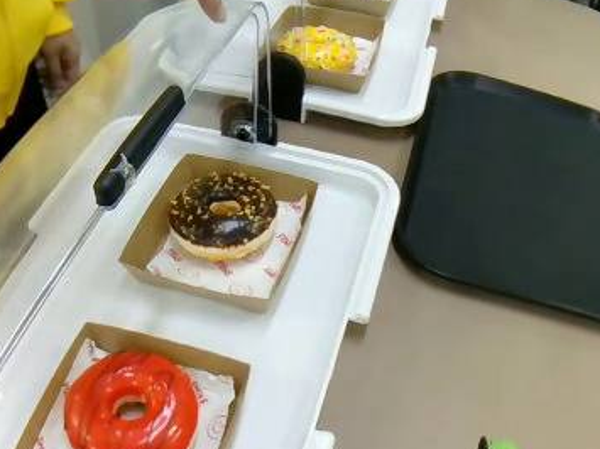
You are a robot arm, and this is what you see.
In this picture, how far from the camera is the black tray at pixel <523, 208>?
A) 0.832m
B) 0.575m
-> B
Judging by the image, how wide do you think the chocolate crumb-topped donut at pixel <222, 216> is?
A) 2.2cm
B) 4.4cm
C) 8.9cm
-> C
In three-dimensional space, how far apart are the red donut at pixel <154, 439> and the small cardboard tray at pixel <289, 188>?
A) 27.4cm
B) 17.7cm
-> A
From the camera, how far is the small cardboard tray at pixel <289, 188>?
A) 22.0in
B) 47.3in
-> A
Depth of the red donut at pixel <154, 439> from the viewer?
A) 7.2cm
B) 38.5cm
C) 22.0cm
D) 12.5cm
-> B
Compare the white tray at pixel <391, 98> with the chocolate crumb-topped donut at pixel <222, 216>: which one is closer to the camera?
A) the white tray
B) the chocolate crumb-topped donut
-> B
